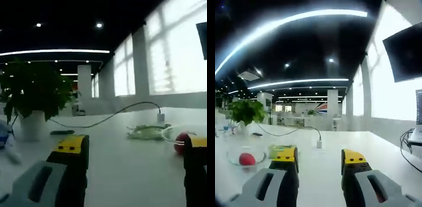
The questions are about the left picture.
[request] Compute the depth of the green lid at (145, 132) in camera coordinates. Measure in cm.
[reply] 49.7 cm
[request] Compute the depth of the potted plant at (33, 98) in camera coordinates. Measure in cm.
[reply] 36.0 cm
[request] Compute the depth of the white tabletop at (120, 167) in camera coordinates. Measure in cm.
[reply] 26.1 cm
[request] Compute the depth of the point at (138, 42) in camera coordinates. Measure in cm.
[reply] 261.4 cm
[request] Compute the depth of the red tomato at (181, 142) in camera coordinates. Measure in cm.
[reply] 20.2 cm
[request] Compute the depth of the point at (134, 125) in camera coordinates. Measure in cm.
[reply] 66.6 cm
